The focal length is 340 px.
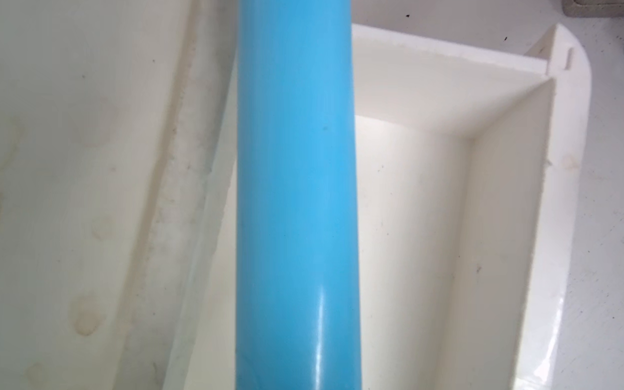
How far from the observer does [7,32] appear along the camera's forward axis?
0.14m

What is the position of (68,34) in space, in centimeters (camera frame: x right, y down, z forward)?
(-9.3, -5.7, 13.3)

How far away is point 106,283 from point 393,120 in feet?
0.52

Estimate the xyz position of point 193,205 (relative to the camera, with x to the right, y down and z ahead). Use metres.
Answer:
(-0.042, 0.004, 0.117)

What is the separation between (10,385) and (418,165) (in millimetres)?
202

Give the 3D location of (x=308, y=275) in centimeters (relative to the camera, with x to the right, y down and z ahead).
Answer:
(-0.1, 1.8, 7.9)

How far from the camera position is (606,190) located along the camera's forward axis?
1.108ft

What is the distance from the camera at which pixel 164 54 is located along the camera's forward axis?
0.421 ft

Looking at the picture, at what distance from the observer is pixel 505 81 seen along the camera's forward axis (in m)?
0.15

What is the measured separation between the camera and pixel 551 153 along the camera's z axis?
0.13m

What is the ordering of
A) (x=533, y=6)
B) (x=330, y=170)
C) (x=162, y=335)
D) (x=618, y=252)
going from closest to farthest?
(x=330, y=170) → (x=162, y=335) → (x=618, y=252) → (x=533, y=6)

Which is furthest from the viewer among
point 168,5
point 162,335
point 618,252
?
point 618,252

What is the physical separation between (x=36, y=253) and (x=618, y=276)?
1.462ft

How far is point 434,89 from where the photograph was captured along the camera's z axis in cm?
16.6

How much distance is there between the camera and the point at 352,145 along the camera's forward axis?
95mm

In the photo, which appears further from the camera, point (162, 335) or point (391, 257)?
point (391, 257)

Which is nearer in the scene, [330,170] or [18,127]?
[330,170]

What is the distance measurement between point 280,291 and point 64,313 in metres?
0.09

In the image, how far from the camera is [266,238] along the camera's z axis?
0.269 ft

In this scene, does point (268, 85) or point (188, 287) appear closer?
point (268, 85)

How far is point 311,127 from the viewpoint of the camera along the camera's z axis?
0.284 feet

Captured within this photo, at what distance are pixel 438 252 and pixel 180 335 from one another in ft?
0.45

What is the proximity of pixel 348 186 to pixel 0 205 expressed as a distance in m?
0.13
